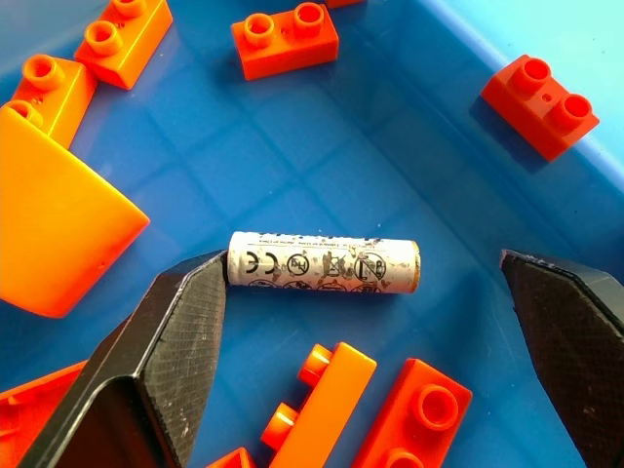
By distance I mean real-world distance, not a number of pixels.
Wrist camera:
**What distance is there between pixel (471, 343) and pixel (428, 32)?**
They're about 107 millimetres apart.

**Where in the image do you see the battery, and how far from the camera (in millimeters)?**
(324, 264), 97 millimetres

**Pixel (227, 234) to pixel (66, 135), how far?**
I'd say 59 millimetres.

